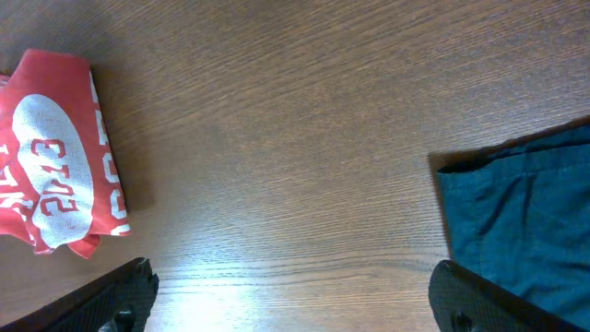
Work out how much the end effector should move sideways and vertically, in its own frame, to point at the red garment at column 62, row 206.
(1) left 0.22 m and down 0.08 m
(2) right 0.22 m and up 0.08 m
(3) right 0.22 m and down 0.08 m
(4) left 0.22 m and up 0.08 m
(1)
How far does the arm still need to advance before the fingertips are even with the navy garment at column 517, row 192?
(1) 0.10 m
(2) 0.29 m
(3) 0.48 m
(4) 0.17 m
(1)
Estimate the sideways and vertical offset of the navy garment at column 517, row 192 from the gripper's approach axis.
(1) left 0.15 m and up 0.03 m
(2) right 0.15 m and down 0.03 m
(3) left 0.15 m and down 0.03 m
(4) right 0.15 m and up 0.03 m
(2)
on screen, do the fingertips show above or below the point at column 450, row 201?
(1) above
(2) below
(2)
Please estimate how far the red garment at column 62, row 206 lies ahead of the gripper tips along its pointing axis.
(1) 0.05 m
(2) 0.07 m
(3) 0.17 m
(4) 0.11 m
(3)
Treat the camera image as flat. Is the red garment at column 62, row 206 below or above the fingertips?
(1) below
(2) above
(2)
